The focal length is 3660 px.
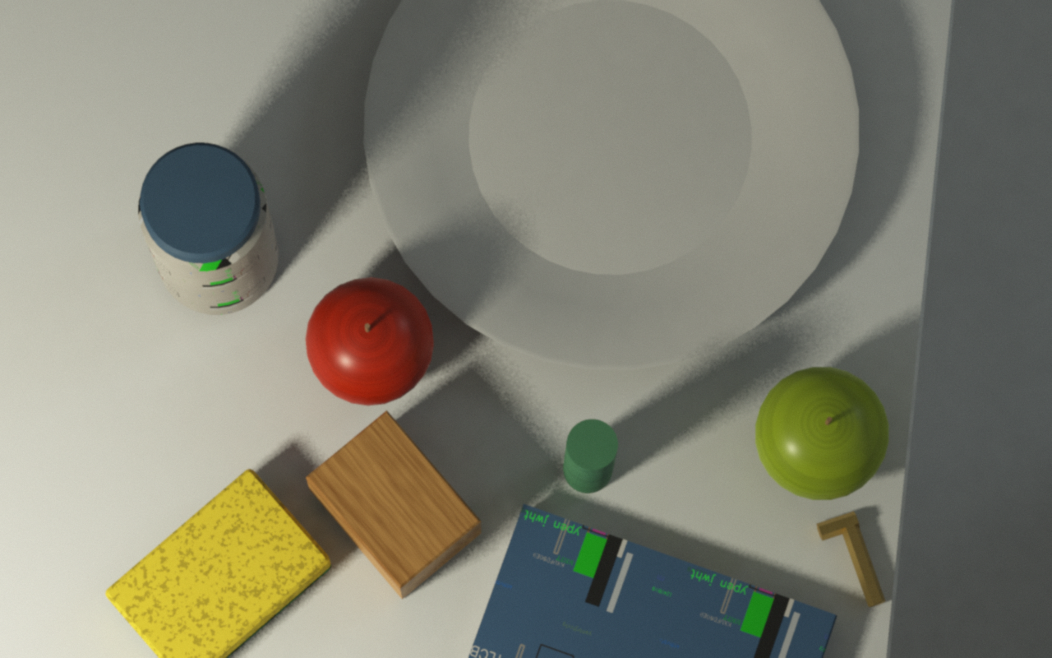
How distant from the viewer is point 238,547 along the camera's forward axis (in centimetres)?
185.0

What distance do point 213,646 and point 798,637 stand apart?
0.296 metres

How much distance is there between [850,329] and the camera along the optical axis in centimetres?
190.4

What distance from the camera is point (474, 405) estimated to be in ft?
6.214

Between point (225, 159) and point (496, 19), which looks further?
point (496, 19)

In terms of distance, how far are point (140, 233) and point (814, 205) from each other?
35.1 centimetres

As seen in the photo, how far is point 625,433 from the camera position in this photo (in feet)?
6.208

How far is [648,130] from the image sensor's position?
6.299ft

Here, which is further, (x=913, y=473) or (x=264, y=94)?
(x=913, y=473)

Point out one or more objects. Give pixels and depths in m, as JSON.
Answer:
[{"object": "plate", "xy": [611, 166], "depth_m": 1.916}, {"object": "block", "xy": [394, 504], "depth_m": 1.838}]

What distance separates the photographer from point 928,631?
2.758 m

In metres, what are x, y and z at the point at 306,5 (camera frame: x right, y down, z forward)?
(-0.116, -0.171, 1.935)

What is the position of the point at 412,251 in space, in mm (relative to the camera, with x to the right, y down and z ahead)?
(-59, -40, 1886)

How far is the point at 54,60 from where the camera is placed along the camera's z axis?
6.325 feet

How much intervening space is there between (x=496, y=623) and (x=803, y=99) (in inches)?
12.54

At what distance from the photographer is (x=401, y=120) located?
190.6cm

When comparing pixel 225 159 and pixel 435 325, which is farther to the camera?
pixel 435 325

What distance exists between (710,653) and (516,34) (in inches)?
13.49
